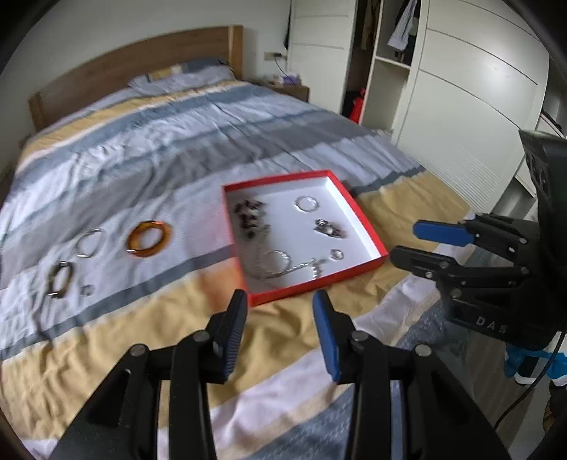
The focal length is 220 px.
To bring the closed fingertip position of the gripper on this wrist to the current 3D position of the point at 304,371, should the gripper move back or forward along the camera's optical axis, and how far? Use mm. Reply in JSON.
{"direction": "forward", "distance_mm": 76}

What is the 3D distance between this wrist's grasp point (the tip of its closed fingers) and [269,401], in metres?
0.15

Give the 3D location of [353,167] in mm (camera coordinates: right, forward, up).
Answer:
(169, 465, 165)

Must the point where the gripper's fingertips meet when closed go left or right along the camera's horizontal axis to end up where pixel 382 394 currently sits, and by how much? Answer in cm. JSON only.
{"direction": "right", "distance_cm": 2.9}

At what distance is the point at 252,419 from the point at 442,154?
4.548 ft

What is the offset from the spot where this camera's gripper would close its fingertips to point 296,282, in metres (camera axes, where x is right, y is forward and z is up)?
(0.021, 0.159, -0.025)

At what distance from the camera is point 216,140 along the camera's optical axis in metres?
0.53

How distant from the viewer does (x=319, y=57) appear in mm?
1287

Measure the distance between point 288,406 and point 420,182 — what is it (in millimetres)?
556

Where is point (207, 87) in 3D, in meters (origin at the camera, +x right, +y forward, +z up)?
(-0.473, 1.108, 0.981)

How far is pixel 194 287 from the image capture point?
0.869 ft

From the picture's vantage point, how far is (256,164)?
0.45 m

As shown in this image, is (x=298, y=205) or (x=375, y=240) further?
(x=298, y=205)

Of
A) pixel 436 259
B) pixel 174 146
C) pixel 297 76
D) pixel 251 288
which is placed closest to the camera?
pixel 436 259

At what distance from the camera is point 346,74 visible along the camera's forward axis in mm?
1198

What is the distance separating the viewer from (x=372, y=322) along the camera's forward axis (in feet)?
0.80

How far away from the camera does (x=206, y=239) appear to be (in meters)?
0.32

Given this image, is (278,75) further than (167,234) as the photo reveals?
Yes

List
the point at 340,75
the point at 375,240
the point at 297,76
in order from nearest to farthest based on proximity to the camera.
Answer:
the point at 375,240, the point at 340,75, the point at 297,76

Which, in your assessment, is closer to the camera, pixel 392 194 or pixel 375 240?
pixel 375 240

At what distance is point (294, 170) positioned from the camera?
1.442 feet

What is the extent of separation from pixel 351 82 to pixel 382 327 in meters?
1.74

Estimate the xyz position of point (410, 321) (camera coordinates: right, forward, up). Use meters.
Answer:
(0.187, 0.257, -0.119)

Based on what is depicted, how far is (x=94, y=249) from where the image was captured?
0.28 meters

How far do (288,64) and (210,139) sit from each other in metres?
1.77

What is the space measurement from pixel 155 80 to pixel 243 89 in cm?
71.1

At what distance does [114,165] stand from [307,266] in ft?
1.94
